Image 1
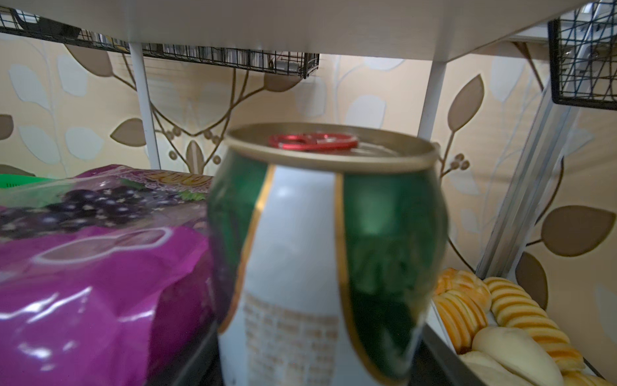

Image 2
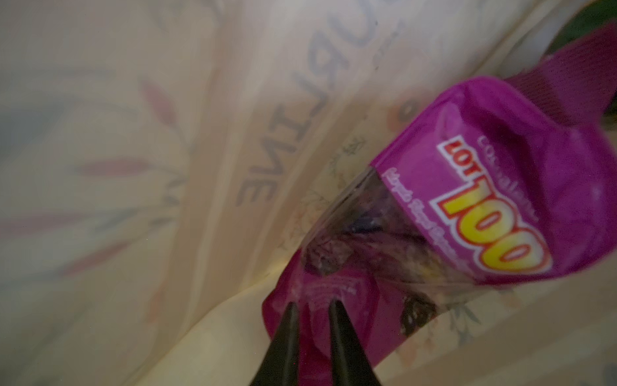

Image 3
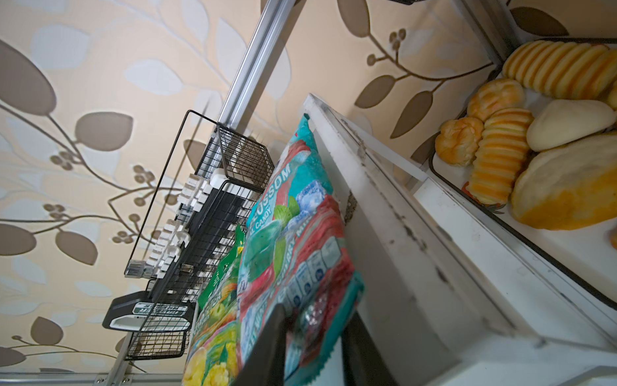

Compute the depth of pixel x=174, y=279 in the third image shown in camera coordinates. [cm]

about 33.1 cm

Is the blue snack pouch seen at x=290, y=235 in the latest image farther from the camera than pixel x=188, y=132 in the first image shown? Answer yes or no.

no

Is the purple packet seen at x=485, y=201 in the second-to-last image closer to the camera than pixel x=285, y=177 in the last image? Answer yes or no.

yes

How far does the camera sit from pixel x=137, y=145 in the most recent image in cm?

about 38.0 cm

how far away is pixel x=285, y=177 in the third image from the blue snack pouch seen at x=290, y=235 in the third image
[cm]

about 4.5 cm

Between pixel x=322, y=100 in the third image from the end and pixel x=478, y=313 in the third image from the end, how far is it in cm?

about 37.8 cm

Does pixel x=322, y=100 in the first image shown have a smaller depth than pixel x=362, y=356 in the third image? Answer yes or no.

no

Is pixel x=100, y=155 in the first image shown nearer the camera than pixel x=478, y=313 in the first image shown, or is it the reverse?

pixel x=478, y=313 in the first image shown

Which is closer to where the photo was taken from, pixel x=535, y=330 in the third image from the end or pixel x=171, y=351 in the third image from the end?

pixel x=171, y=351 in the third image from the end

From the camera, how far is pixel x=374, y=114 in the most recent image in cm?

about 43.8 cm

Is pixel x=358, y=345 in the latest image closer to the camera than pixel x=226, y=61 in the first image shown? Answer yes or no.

yes

